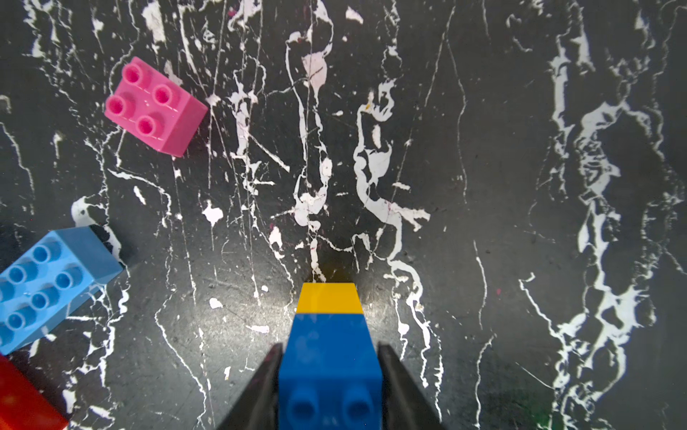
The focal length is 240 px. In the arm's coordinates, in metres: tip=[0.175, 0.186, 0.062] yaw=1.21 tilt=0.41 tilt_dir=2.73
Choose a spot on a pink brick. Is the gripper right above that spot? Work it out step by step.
Pink brick: pixel (154, 109)
Where the gripper would land: (335, 355)
Gap right in the picture ≈ -0.092 m
Gap up in the picture ≈ 0.100 m
Picture right, in the arm's axes = (cos(yaw), sin(yaw)) = (cos(1.21), sin(1.21)) = (0.353, 0.936)
Picture up, in the arm's axes = (-sin(yaw), cos(yaw)) = (-0.936, 0.353)
Move = gap right × picture right + gap up × picture up = -0.092 × (0.353, 0.936) + 0.100 × (-0.936, 0.353) = (-0.126, -0.051) m
Target = tip + move = (0.175, 0.186) + (-0.126, -0.051) = (0.049, 0.135) m
Distance to move = √((-0.126)² + (-0.051)²) = 0.136 m
Lined up (within 0.02 m)? 0.136 ≥ 0.02, so no
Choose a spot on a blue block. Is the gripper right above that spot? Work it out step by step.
Blue block: pixel (68, 266)
Where the gripper would land: (335, 355)
Gap right in the picture ≈ -0.141 m
Gap up in the picture ≈ 0.025 m
Picture right, in the arm's axes = (cos(yaw), sin(yaw)) = (cos(1.21), sin(1.21)) = (0.353, 0.936)
Picture up, in the arm's axes = (-sin(yaw), cos(yaw)) = (-0.936, 0.353)
Move = gap right × picture right + gap up × picture up = -0.141 × (0.353, 0.936) + 0.025 × (-0.936, 0.353) = (-0.073, -0.123) m
Target = tip + move = (0.175, 0.186) + (-0.073, -0.123) = (0.102, 0.063) m
Distance to move = √((-0.073)² + (-0.123)²) = 0.143 m
Lined up (within 0.02 m)? 0.143 ≥ 0.02, so no
